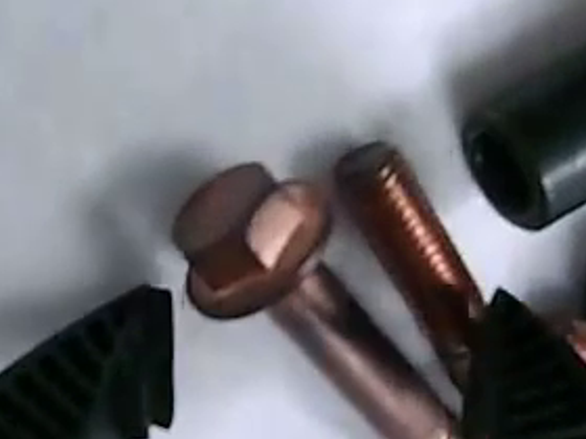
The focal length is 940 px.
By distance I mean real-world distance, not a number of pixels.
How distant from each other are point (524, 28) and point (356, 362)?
0.173 ft

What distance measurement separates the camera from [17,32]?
0.11 metres

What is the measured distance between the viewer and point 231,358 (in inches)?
5.06

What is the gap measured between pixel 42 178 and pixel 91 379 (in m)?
0.03

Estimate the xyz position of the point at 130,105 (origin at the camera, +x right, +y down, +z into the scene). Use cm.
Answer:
(-2.0, -1.4, 11.5)

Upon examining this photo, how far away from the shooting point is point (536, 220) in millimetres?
126

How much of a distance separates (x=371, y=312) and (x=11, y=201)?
0.05 metres

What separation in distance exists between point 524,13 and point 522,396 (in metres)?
0.06

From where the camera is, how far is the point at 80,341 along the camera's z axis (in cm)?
11.0

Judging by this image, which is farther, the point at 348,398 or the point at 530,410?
the point at 348,398

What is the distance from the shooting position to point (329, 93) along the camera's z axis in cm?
12.5

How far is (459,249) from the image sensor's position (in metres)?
0.14

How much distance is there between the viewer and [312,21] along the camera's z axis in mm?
122

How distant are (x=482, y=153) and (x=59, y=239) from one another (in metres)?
0.06

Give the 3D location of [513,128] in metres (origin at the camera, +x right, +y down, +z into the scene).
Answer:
(0.028, -0.012, 0.122)

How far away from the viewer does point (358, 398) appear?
12.7 cm

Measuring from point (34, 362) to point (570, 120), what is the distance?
2.86 inches

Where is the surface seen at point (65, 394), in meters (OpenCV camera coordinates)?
(-0.026, 0.020, 0.105)

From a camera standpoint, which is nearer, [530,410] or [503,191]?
[530,410]

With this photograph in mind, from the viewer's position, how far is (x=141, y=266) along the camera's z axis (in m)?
0.12
